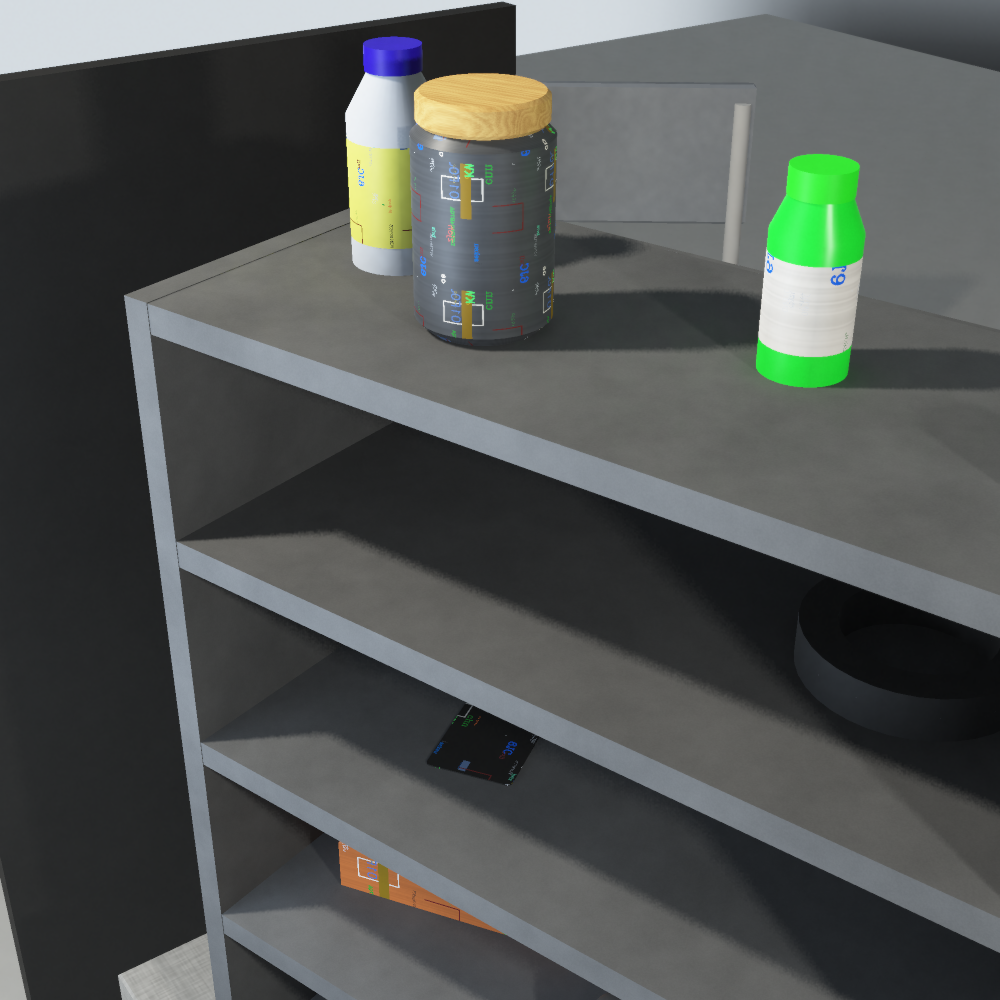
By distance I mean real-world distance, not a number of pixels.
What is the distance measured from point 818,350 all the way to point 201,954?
0.736 meters

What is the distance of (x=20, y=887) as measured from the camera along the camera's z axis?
4.548ft

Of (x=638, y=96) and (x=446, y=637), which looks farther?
(x=638, y=96)

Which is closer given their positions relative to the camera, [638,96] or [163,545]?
[163,545]

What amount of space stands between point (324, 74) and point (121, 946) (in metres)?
0.864

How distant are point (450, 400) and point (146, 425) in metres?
0.218

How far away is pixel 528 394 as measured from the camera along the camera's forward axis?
67.1cm

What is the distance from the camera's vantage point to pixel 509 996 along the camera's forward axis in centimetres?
91.4

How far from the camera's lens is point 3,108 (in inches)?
42.82

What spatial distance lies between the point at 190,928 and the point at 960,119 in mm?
4673

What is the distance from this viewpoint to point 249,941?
3.164 feet

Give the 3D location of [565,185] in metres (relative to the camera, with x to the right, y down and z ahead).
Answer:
(0.111, -0.532, 2.544)

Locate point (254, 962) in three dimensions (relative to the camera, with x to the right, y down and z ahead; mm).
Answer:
(-166, 314, 1019)

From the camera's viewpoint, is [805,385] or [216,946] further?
[216,946]

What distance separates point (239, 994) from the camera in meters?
1.016

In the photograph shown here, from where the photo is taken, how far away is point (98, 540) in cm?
128.3

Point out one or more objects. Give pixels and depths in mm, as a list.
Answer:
- jar (483, 207): 677 mm
- card (483, 747): 898 mm

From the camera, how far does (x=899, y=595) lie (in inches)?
21.89
